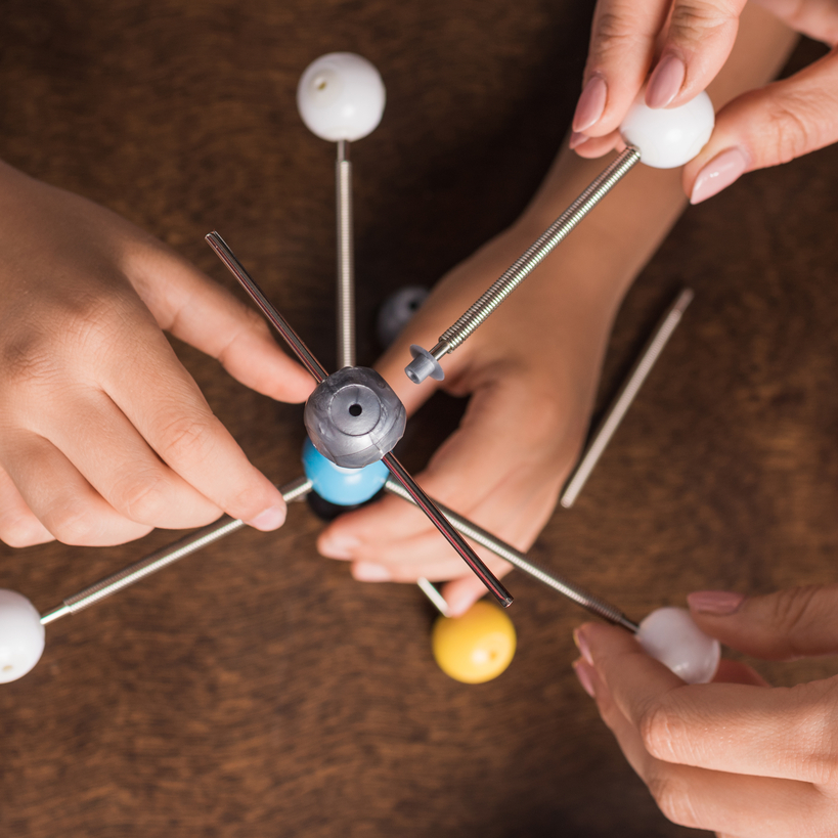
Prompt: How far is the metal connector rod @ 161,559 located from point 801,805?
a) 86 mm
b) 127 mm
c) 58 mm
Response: b)

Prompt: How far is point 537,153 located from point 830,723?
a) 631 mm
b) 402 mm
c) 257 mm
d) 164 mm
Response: d)

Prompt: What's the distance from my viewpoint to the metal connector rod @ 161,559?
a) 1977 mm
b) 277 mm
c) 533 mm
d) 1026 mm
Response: b)

